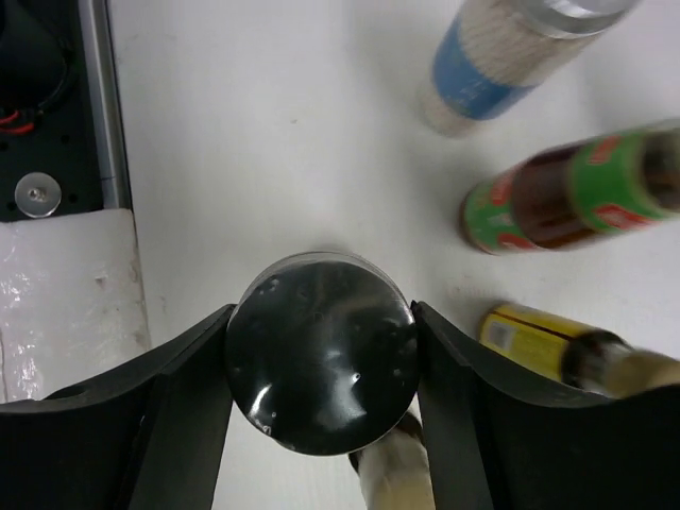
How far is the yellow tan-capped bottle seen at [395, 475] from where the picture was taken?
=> 141 mm
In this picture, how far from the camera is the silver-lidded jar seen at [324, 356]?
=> 114 mm
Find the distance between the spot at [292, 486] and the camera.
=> 286 mm
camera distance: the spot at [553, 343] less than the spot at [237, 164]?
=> yes
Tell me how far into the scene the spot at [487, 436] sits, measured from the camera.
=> 73 mm
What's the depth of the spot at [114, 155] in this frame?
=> 281 mm
